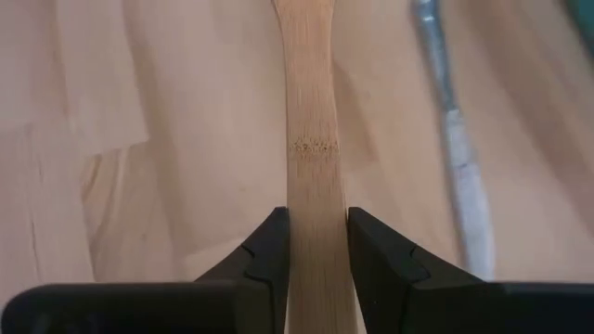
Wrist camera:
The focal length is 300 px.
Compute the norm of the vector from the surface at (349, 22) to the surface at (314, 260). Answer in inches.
7.8
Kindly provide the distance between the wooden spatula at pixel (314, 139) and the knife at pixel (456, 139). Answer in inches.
5.6
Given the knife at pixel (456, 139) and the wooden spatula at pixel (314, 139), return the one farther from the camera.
knife
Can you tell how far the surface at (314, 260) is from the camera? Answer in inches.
3.7
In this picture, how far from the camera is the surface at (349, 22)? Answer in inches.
9.0
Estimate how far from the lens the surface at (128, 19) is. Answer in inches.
8.6
